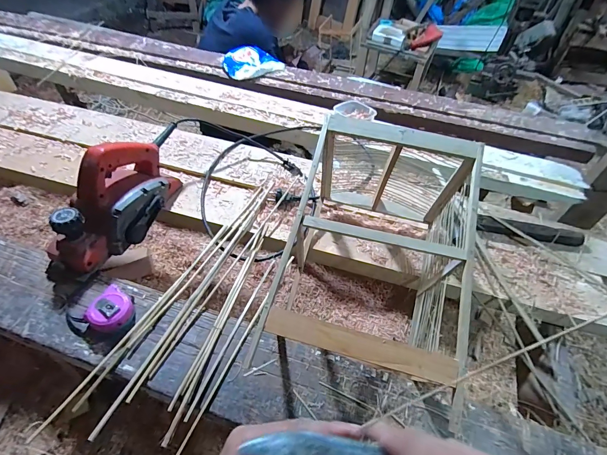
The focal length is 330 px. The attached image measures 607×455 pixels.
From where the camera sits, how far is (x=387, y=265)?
61.1 cm

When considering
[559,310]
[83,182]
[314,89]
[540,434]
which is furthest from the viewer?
[314,89]

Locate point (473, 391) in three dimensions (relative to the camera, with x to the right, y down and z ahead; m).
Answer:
(0.496, 0.479, 0.970)

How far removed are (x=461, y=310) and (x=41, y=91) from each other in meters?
2.840

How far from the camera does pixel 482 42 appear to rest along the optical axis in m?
2.266

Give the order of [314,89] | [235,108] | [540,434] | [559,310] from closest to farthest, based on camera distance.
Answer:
[540,434], [559,310], [235,108], [314,89]

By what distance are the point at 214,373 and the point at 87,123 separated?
0.729 m

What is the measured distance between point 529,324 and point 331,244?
0.358 m

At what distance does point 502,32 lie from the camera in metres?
2.115

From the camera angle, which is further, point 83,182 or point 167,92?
point 167,92

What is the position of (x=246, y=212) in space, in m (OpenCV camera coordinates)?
(-0.116, -0.031, 0.675)

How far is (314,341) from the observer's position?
14.22 inches

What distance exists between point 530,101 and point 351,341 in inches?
99.46

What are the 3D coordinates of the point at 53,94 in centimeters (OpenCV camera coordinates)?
(-170.5, -90.9, 227.2)

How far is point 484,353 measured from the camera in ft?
3.471

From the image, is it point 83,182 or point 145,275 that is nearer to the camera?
point 83,182

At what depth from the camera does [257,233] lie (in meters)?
0.628

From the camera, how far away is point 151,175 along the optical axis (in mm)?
651

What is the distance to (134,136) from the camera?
2.641 ft

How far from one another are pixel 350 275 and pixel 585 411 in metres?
0.759

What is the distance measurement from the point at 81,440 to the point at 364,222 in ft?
2.891

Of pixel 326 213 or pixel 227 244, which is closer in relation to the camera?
pixel 227 244

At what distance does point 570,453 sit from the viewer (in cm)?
42.2
